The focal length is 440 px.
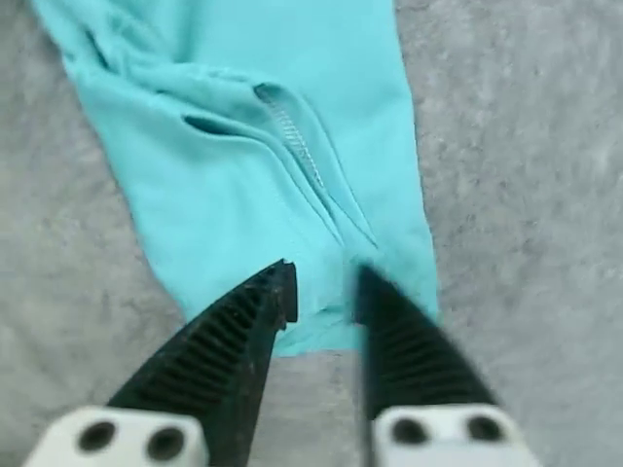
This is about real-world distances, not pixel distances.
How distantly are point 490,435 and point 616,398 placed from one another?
0.303m

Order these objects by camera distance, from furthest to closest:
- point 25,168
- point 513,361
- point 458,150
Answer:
point 513,361 → point 458,150 → point 25,168

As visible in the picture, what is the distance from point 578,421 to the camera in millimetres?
304

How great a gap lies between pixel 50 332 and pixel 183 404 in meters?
0.159

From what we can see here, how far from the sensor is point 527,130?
0.207 meters

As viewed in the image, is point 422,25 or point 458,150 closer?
point 422,25

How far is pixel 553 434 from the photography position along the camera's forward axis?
30.5cm

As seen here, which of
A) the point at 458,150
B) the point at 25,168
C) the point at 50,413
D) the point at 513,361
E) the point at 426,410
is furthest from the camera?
the point at 513,361

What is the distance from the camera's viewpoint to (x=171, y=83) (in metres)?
0.170

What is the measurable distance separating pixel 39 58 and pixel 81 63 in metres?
0.015

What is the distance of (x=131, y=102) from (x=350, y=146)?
0.296ft

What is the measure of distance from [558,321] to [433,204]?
118 mm

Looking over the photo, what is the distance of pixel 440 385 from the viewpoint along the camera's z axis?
0.284 feet

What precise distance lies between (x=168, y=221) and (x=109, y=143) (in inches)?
1.54

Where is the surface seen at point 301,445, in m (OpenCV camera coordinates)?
(-0.003, 0.130, 0.265)

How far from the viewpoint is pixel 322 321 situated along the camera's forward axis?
0.738 ft

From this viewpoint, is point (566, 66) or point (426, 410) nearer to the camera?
point (426, 410)

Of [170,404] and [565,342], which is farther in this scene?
[565,342]

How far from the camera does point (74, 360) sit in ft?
0.711

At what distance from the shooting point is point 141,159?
18.0 centimetres

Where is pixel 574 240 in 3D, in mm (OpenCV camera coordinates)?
(144, 7, 238)

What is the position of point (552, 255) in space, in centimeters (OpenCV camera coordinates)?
(13.3, 1.5, 23.9)

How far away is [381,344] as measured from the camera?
0.099m
